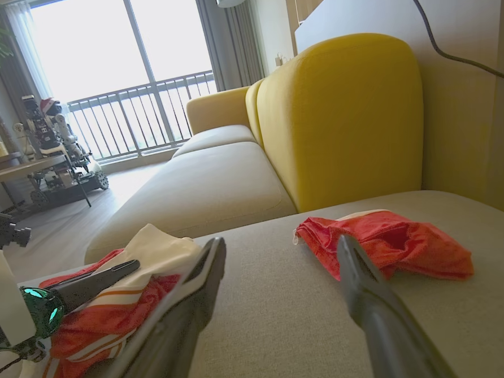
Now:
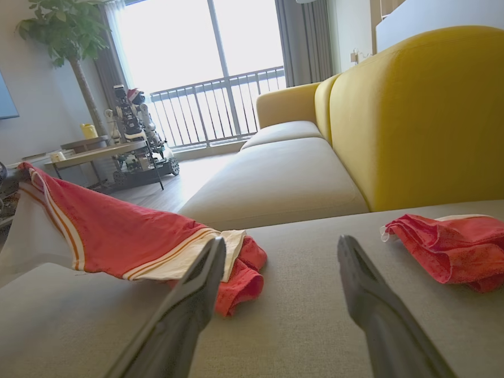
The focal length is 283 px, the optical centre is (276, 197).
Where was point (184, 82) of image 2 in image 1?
[106, 89]
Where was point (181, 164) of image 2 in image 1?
[110, 177]
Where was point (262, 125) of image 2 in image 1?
[195, 131]
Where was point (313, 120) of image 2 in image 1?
[246, 124]
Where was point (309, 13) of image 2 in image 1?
[233, 17]
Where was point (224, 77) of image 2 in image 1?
[150, 83]
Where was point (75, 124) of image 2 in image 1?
out of view
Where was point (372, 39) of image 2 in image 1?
[292, 44]
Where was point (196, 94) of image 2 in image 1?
[121, 101]
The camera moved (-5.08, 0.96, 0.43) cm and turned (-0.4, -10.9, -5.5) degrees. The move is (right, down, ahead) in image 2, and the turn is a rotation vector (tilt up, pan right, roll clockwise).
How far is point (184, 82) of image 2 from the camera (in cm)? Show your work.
Same point in image 1: (106, 89)
Lens distortion: small
With the camera's turn undone = (106, 89) rotated by (0.4, 10.9, 5.5) degrees = (182, 84)
Disparity in x = 182 − 184 = -2 px, too small to triangulate
Depth by eye ≈ 391.5 cm
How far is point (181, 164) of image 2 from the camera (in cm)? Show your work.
Same point in image 1: (110, 177)
Lens distortion: small
With the camera's turn undone = (110, 177) rotated by (0.4, 10.9, 5.5) degrees = (178, 165)
Disparity in x = 178 − 181 = -3 px, too small to triangulate
Depth by eye ≈ 368.9 cm
